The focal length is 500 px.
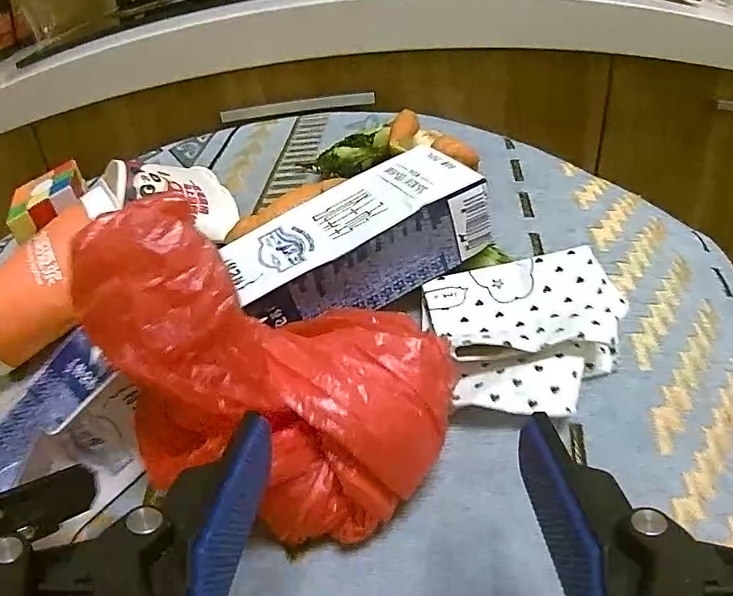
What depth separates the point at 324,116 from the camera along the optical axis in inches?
16.28

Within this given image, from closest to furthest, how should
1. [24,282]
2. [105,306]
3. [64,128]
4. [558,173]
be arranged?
[105,306]
[24,282]
[558,173]
[64,128]

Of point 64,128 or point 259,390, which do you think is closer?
point 259,390

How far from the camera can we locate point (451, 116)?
0.440m

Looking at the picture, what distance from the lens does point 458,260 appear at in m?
0.228

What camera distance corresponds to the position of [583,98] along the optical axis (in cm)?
42.1

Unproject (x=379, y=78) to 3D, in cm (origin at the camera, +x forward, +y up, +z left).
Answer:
(41.2, 19.4, -0.9)

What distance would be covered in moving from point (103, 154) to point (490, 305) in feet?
1.423

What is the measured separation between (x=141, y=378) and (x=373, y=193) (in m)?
0.140

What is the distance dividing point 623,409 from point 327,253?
0.137 m

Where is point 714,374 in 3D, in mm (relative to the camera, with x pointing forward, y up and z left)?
(182, -34, -156)

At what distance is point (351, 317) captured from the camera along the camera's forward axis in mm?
171

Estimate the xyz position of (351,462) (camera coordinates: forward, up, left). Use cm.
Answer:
(14.5, -5.0, 0.5)

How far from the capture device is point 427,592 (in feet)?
0.466

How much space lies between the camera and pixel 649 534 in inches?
2.59

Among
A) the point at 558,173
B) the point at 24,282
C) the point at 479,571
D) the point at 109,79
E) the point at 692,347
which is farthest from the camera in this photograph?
the point at 109,79

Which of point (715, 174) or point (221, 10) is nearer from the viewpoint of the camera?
point (221, 10)

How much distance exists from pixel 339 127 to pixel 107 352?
1.022ft

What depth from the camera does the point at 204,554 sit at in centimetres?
7.2

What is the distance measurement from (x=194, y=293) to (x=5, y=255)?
13.58 inches

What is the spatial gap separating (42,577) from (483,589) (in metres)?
0.130

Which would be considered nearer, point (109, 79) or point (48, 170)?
point (109, 79)

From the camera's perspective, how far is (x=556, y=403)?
174mm
